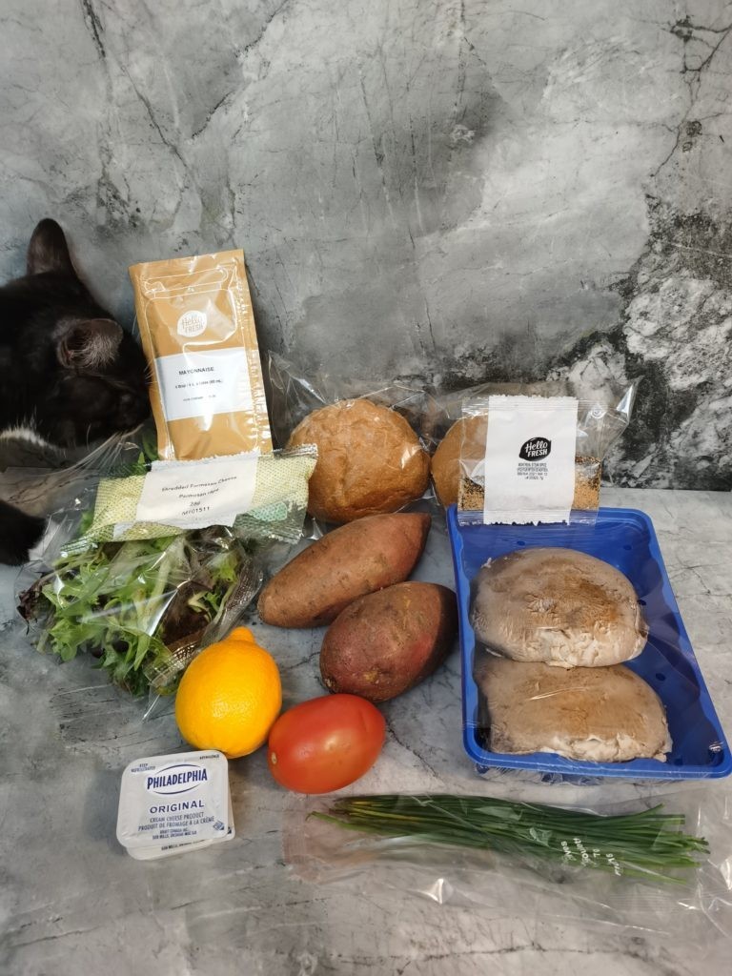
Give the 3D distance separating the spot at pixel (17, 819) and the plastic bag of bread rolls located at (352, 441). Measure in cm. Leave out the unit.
30
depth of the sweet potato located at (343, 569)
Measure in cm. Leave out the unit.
48
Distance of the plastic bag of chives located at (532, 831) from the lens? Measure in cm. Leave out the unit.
37
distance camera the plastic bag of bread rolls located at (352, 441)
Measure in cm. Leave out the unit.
52
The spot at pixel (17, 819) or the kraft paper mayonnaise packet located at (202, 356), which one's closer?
spot at pixel (17, 819)
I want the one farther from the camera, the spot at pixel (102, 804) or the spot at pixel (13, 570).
spot at pixel (13, 570)
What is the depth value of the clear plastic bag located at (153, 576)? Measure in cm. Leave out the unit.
47
